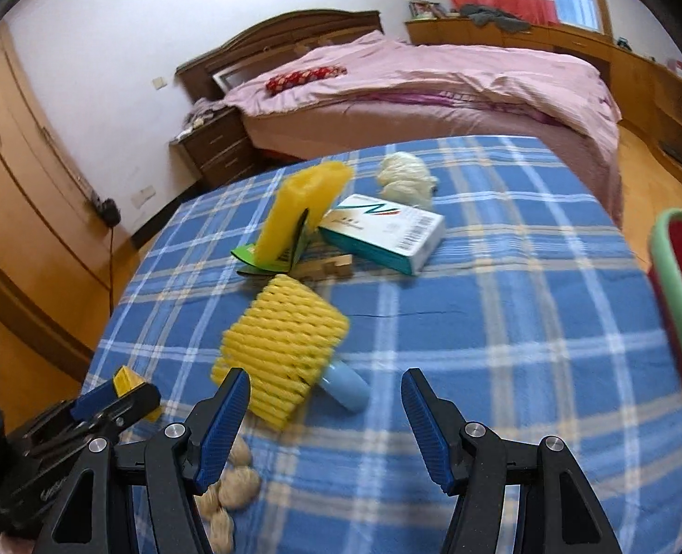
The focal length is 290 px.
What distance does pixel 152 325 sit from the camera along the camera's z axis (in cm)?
24.3

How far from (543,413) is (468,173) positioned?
231 mm

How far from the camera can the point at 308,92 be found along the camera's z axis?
112.3cm

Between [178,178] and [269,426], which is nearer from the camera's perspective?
[269,426]

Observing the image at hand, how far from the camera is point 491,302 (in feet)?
0.530

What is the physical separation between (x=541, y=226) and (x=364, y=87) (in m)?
0.969

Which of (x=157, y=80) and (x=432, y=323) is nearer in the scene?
(x=432, y=323)

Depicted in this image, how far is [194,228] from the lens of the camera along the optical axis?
13.87 inches

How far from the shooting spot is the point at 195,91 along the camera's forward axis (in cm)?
150.9

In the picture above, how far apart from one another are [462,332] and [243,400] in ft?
0.403

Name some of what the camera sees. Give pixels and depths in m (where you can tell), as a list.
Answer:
- crumpled white wad [404,178]: 0.220 m
- green packet [247,254]: 0.219 m
- pale blue bottle [345,390]: 0.138 m
- yellow foam net [284,347]

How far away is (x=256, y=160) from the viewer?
68.75 inches

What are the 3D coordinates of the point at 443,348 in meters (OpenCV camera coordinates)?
(0.058, 0.040, 0.152)

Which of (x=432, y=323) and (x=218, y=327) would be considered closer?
(x=432, y=323)

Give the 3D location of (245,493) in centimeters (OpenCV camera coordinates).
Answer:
(-4.9, 11.3, 11.3)

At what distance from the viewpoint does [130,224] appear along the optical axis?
1.621 m

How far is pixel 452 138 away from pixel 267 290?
12.09 inches

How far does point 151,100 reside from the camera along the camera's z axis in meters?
1.344
